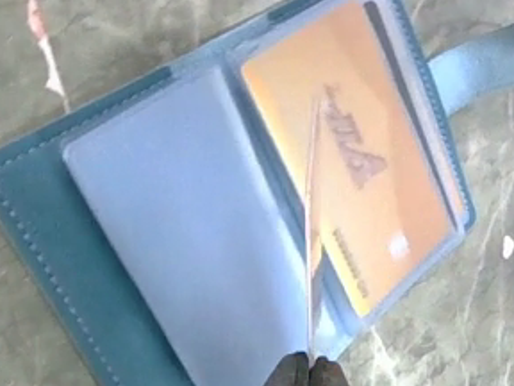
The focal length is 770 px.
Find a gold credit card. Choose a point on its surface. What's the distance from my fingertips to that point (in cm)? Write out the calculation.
Where the fingertips would meet: pixel (314, 374), depth ≈ 14.9 cm
Gold credit card: pixel (318, 81), depth ≈ 23.0 cm
Forward = object depth - fingertip depth = 23.0 - 14.9 = 8.1 cm
Right of the fingertips ≈ -0.2 cm
Down from the fingertips ≈ -7.8 cm
Straight-line distance = sqrt(forward^2 + right^2 + down^2) = sqrt(8.1^2 + (-0.2)^2 + (-7.8)^2) = 11.2 cm
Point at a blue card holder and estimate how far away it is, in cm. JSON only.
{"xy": [66, 247], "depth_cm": 18.3}
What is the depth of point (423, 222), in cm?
26.5
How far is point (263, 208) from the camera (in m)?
0.219
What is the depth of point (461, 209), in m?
0.286
